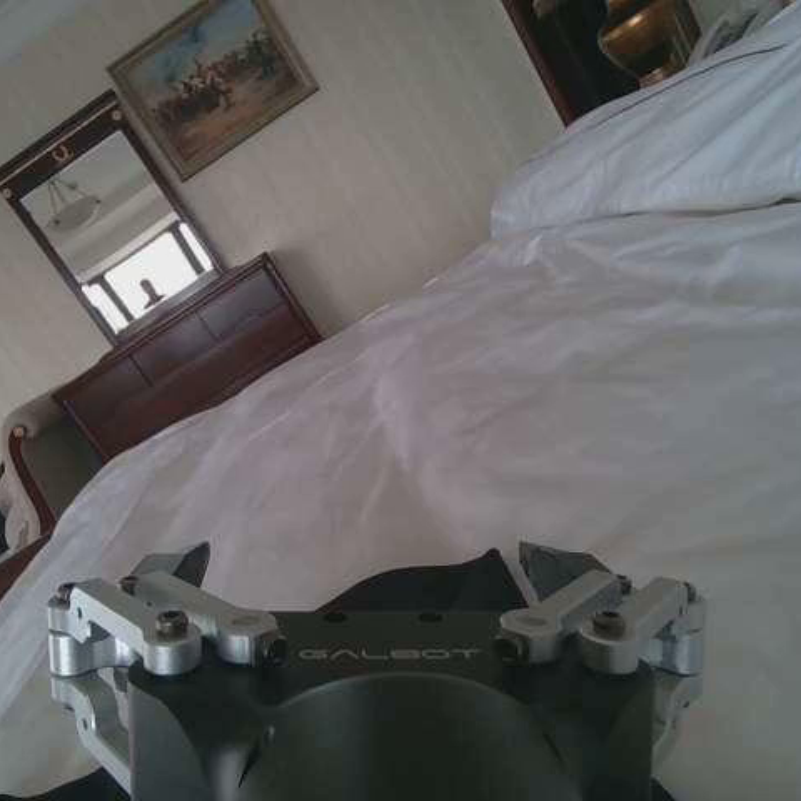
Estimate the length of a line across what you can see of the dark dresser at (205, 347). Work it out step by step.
Actual span ~ 112.2 cm
Edges: (80, 426), (291, 295)
Span in pixels = sqrt((291 - 80)**2 + (426 - 295)**2) = 248 px
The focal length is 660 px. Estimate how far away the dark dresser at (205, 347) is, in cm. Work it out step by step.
Distance = focal length * actual span / span in pixels = 660 * 112.2 / 248 = 298.6 cm
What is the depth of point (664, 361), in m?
0.45
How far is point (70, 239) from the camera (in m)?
3.18
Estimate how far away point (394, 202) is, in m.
3.26
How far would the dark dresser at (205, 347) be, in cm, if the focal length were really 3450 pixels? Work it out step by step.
Distance = focal length * actual span / span in pixels = 3450 * 112.2 / 248 = 1560.8 cm
